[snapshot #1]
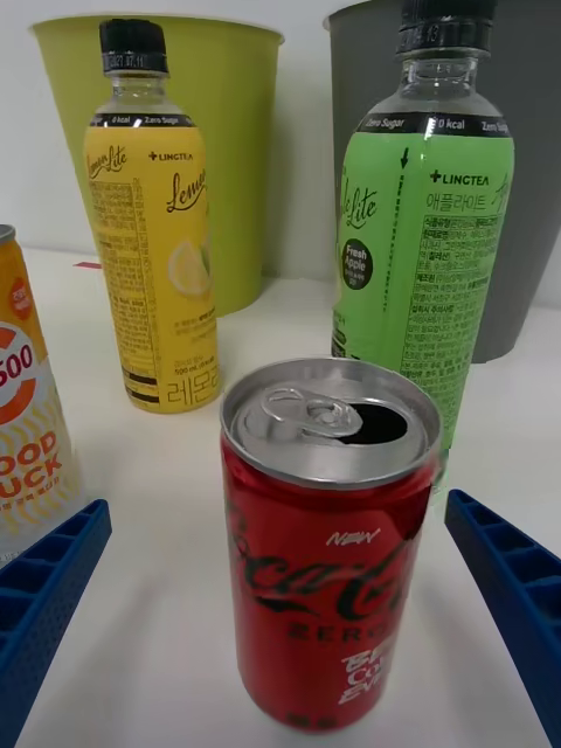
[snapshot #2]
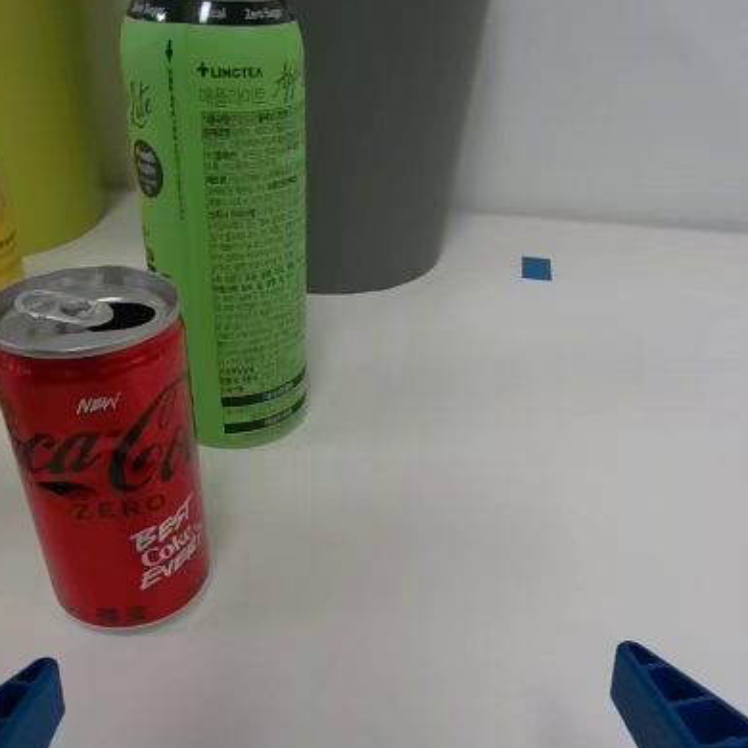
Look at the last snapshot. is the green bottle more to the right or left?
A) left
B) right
A
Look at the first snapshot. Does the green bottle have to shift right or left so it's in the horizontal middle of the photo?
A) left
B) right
A
